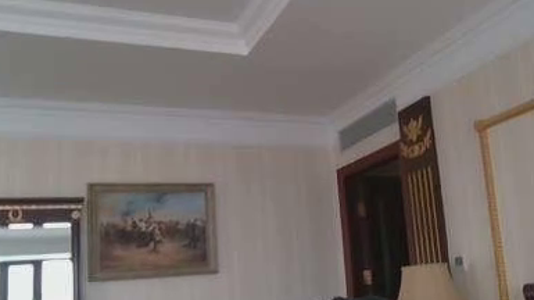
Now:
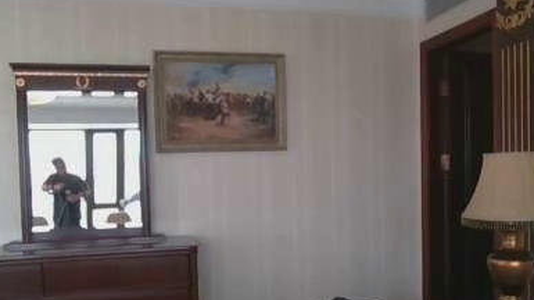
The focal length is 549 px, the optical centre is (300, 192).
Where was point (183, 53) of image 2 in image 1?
[117, 185]
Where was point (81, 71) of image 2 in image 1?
[14, 204]
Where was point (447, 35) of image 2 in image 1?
[360, 163]
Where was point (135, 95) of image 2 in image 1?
[68, 226]
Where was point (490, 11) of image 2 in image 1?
[395, 143]
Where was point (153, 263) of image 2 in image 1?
out of view
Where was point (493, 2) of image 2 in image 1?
[397, 134]
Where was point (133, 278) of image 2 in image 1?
out of view
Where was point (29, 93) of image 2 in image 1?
out of view
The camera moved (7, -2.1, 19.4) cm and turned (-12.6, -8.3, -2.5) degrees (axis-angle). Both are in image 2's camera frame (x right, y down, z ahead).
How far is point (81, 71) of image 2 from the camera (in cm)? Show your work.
Same point in image 1: (14, 204)
Lens distortion: small
With the camera's turn undone = (14, 204) rotated by (12.6, 8.3, 2.5) degrees = (106, 74)
Disparity in x = 106 - 81 = 25 px
Pixels from centre = 106 - 300 = -194 px
Depth = (focal length * move right - pixels from centre * move ahead) / disparity = (549 * 7 - (-194) * 19.4) / 25 = (3843 - (-3763.6)) / 25 = 7606.6 / 25 = 304.3 cm
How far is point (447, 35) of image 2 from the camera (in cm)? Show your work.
Same point in image 1: (360, 163)
Lens distortion: small
With the camera's turn undone = (360, 163) rotated by (12.6, 8.3, 2.5) degrees = (451, 40)
Disparity in y = 40 - 35 = 5 px, too small to triangulate
Depth ≈ 334.1 cm
